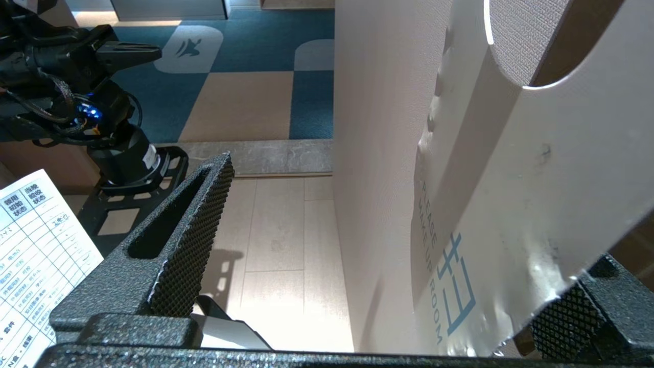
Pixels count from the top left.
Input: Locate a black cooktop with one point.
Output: There isn't a black cooktop in this view.
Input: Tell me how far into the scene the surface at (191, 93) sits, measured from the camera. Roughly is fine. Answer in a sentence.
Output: The distance between the lens and the surface at (191, 93) is 2.0 m.
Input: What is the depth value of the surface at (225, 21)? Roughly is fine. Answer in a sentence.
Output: By my estimate, the surface at (225, 21) is 2.9 m from the camera.
